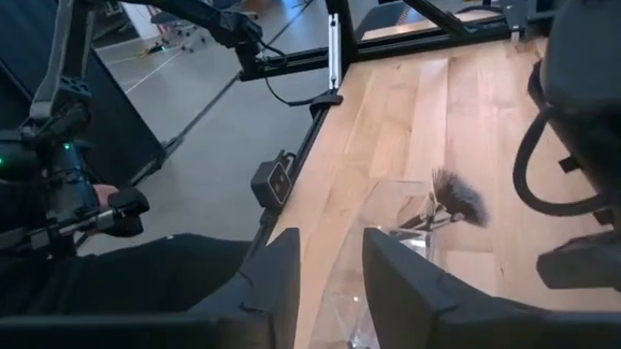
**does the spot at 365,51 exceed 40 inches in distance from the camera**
No

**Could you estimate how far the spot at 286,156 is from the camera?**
Its depth is about 0.512 meters.

